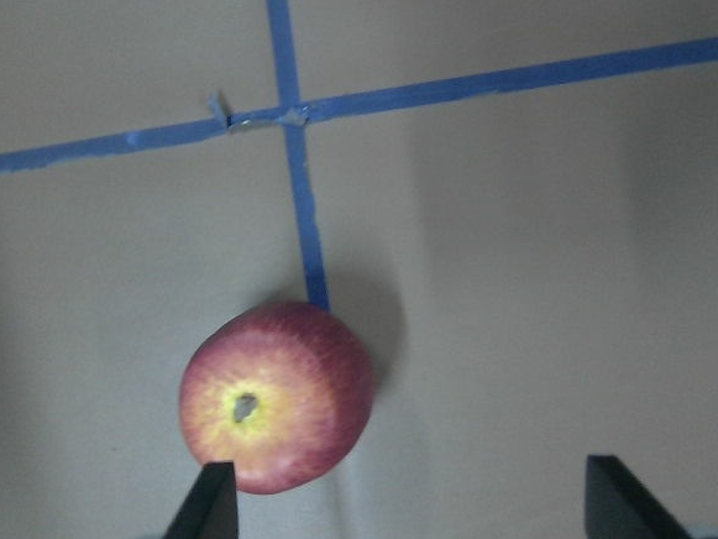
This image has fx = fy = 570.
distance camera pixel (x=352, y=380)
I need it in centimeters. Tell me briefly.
Approximately 22.9 cm.
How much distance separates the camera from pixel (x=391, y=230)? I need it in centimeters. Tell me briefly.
It's about 26.5 cm away.
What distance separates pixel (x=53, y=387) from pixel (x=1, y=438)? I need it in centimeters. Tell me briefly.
~4.2 cm
